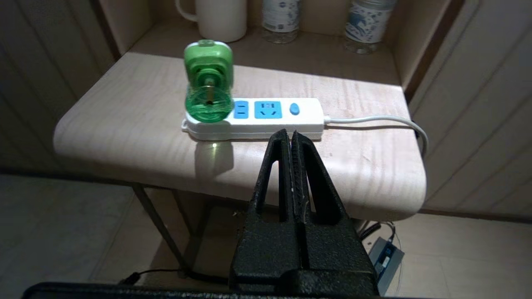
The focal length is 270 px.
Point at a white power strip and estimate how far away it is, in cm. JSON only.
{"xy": [259, 116], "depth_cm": 31.6}
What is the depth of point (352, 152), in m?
0.32
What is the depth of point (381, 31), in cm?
44.6
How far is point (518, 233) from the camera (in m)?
1.10
